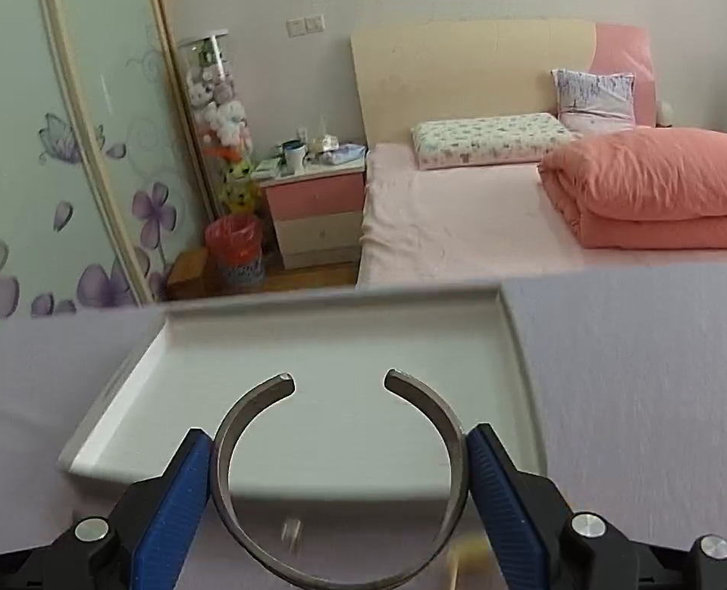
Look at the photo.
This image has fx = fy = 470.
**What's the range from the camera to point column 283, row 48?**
It's about 200.9 centimeters away.

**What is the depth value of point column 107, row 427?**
33.3 centimeters or so.

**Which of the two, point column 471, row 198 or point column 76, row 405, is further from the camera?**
Point column 471, row 198.

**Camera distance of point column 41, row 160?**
Close to 118.9 centimeters.

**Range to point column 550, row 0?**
Its depth is about 179.0 centimeters.

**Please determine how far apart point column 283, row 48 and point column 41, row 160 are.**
Somewhere around 128.3 centimeters.

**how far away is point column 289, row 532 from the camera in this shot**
Roughly 24.5 centimeters from the viewpoint.

